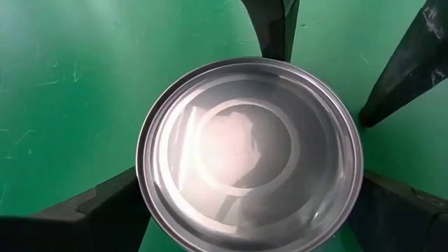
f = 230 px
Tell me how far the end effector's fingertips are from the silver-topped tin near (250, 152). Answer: 2.2 cm
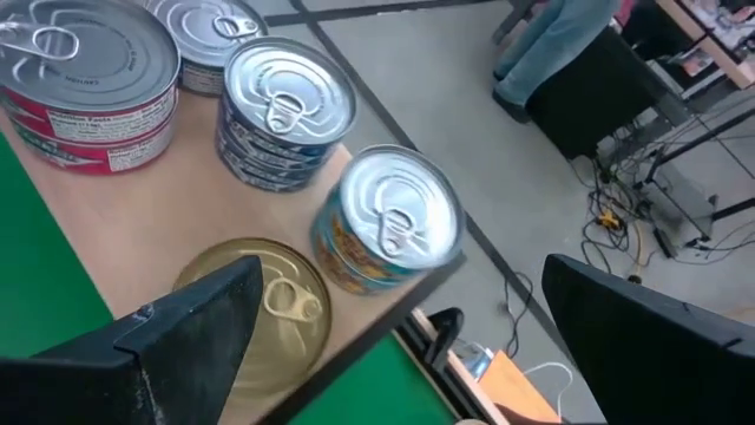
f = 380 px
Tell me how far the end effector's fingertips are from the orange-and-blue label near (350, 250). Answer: 12.0 cm
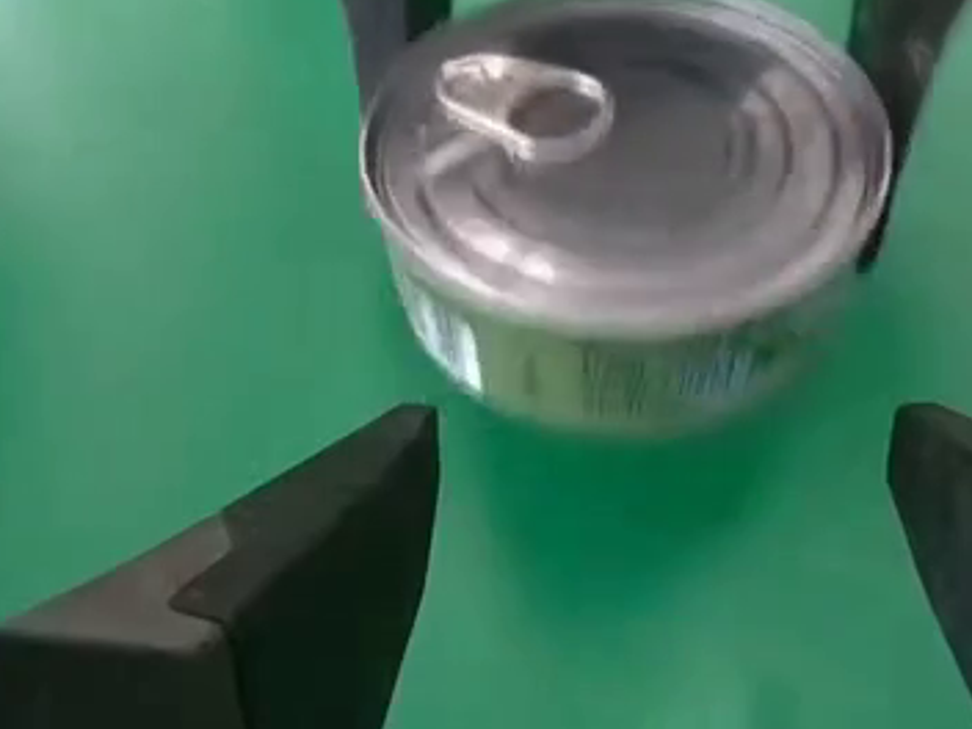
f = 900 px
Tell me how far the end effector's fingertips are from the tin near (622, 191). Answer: 4.2 cm
